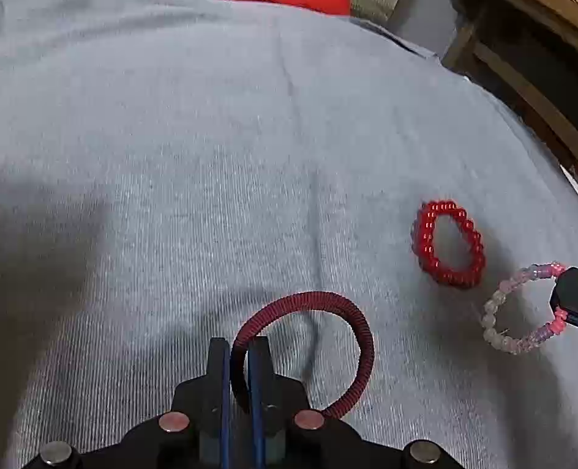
Looking through the camera, the spot at pixel (x=136, y=419) is about 11.4 centimetres away.
Seen from the camera, the spot at pixel (x=401, y=65) lies at a depth of 45.9 centimetres.
In this image, the depth of the spot at pixel (x=62, y=452) is roughly 5.6 centimetres.
The distance from the camera to the spot at pixel (x=422, y=63) is 51.7 centimetres.
Judging by eye, the spot at pixel (x=468, y=375) is 16.8 centimetres from the camera.
Comparing how far the spot at pixel (x=56, y=407) and the spot at pixel (x=401, y=252) are from the camera, the nearer is the spot at pixel (x=56, y=407).
